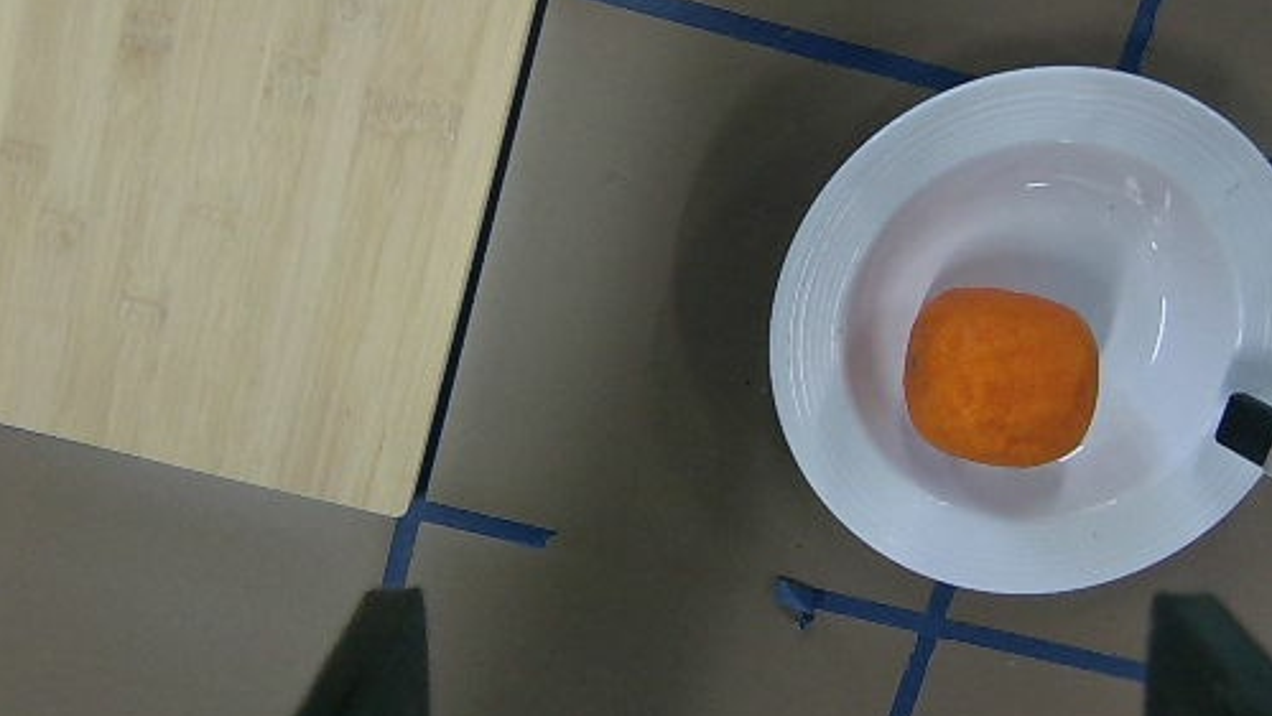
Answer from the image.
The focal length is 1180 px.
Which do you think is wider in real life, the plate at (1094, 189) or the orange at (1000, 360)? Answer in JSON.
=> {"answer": "plate"}
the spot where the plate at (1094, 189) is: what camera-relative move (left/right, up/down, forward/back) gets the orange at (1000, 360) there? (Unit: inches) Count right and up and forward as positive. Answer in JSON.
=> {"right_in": 1.9, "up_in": 2.6, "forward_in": 1.2}
